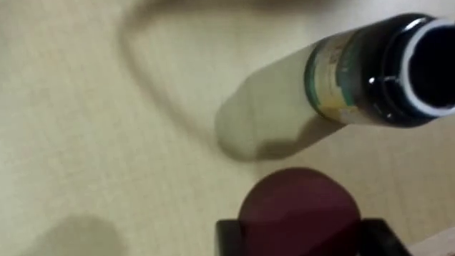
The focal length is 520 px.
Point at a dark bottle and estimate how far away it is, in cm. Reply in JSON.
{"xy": [398, 68], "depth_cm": 19.8}
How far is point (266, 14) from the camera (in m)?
0.269
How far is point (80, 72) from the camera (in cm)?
25.5
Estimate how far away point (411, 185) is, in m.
0.304
